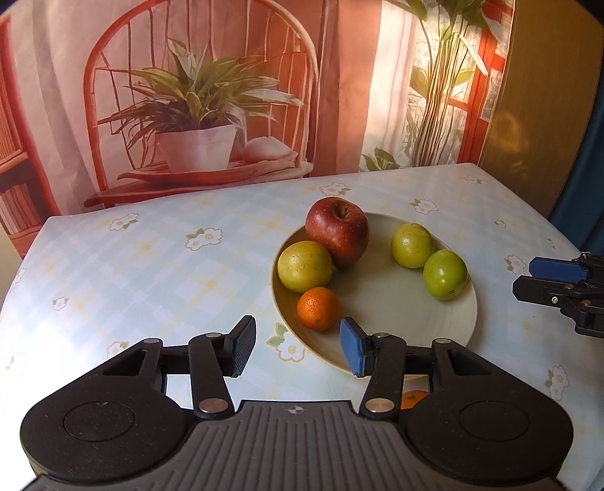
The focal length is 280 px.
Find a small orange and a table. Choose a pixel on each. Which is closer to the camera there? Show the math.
Small orange: pixel (319, 308), depth ≈ 21.2 cm
Table: pixel (151, 264), depth ≈ 28.3 cm
Comparison: 21.2 < 28.3
Closer: small orange
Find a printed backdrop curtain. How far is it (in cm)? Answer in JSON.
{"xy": [189, 94], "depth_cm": 37.8}
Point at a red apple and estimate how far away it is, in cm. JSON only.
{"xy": [337, 230], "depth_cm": 24.8}
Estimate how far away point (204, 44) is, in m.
0.32
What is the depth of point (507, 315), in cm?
24.1
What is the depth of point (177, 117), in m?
0.40
